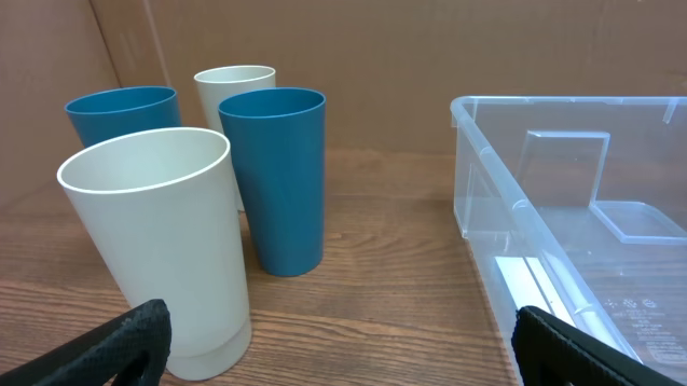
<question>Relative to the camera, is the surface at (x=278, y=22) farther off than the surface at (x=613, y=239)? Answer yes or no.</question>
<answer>yes</answer>
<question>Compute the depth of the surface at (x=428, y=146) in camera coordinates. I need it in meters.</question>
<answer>0.605 m</answer>
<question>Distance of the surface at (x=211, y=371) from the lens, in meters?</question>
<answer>0.252 m</answer>
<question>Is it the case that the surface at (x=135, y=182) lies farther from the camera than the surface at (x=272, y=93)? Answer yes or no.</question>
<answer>no</answer>
